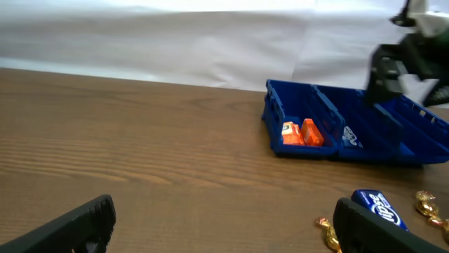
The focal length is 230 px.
To aim the arm at the gold candy at (323,223), jog it 122 millimetres to the right and 160 millimetres down.
Taken left-right from the claw, the blue tray at (401,133) is located 279 millimetres to the right.
The approach depth from the fingertips to the gold candy at (323,223) is about 136 millimetres.
